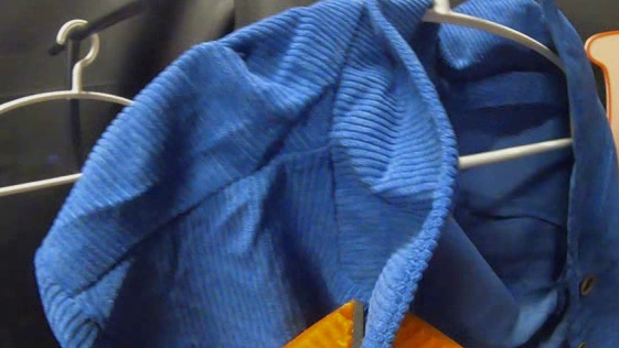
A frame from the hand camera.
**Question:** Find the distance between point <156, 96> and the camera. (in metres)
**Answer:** 0.119 m

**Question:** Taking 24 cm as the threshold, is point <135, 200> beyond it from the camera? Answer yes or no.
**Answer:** no

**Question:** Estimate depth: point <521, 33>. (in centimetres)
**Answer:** 16.5 cm

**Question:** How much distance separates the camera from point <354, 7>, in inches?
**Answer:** 5.2 in

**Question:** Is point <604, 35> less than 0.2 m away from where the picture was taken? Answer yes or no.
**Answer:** no

